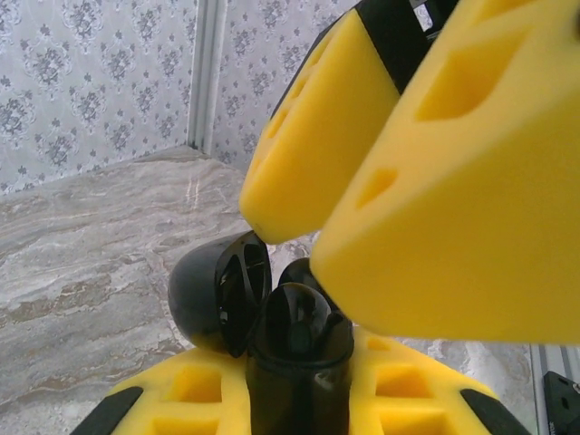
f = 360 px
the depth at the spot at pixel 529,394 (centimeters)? Approximately 40.6 centimeters.
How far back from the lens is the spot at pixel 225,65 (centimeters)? Approximately 75.2 centimeters.
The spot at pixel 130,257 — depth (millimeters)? Approximately 449 millimeters.
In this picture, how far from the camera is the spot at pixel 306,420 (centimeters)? Approximately 6.1 centimeters.
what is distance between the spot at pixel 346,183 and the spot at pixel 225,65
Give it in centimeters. Approximately 74.1 centimeters.
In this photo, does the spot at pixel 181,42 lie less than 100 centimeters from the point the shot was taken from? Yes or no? Yes.
